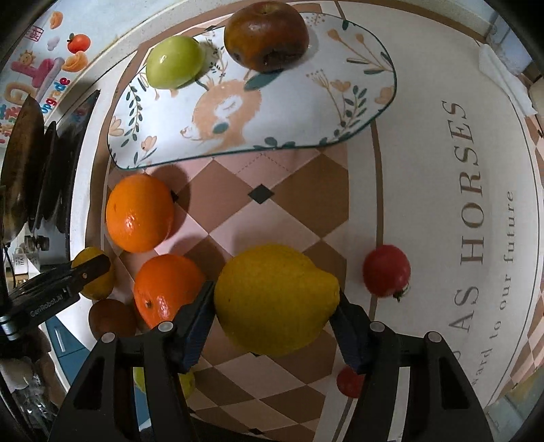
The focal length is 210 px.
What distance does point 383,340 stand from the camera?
6.1 cm

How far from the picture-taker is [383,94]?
0.330 ft

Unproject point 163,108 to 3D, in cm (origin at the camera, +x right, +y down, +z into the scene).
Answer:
(-10.8, -12.3, 16.5)

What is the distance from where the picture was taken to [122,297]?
185 mm

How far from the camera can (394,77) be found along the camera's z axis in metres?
0.09

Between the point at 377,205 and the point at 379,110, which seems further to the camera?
the point at 377,205

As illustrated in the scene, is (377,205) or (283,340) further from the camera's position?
(377,205)

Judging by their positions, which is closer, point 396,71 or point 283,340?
point 283,340

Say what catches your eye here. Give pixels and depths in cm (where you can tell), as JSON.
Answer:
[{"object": "small red fruit", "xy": [386, 272], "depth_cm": 10.4}, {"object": "checked mat", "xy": [272, 218], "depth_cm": 14.4}, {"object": "brown apple", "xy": [267, 36]}, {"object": "big yellow lemon", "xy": [275, 292], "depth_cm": 8.2}, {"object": "flowered plate", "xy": [289, 112], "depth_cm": 13.3}, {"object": "green apple", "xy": [175, 61]}]

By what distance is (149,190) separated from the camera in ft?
0.42

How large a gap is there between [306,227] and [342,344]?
8.0cm

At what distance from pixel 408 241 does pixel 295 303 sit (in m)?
0.10

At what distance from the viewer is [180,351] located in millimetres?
61

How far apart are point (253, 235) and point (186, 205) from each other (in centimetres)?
6.3

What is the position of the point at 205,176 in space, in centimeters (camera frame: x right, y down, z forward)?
(-5.1, -4.3, 15.8)

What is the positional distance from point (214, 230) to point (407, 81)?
208 millimetres

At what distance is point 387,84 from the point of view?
9.8 cm

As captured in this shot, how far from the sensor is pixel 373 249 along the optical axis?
4.99 inches
